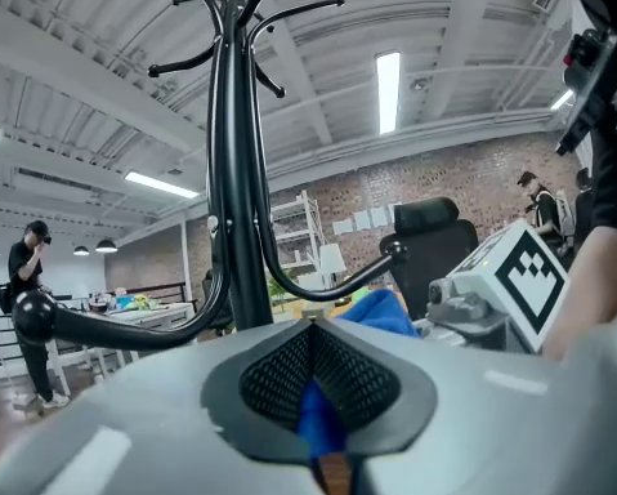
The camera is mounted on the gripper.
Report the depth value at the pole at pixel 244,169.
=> About 0.15 m.
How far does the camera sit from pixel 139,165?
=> Pixel 139,165 sits about 2.49 m away.
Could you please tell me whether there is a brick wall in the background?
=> Yes, there is a brick wall in the background.
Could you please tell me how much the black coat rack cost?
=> I'm sorry, but the coat rack's price can't be told from the photo.
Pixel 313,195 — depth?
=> Approximately 3.29 m.
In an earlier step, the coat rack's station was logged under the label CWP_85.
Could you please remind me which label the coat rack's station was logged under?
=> CWP_85
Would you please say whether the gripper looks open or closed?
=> Closed, or nearly so, at the tips.
